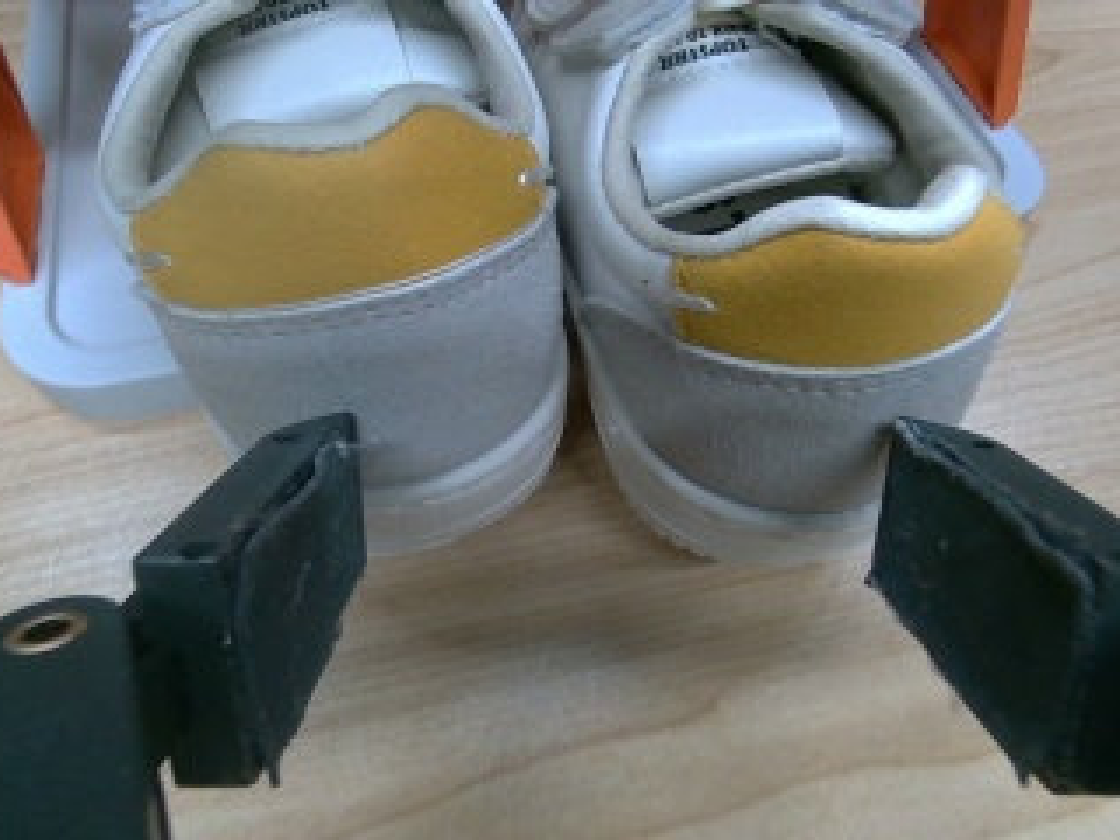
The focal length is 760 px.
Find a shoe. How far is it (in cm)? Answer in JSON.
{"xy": [330, 194], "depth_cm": 8.3}
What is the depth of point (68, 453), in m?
0.151
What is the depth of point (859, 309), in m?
0.091
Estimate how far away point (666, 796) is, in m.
0.126
